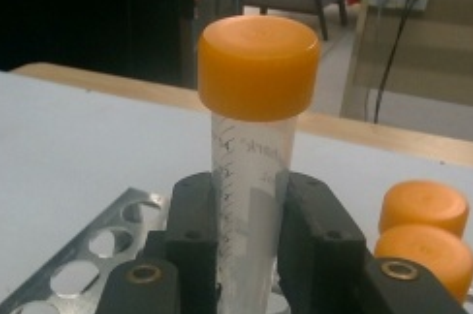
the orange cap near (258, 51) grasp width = 1.8 cm
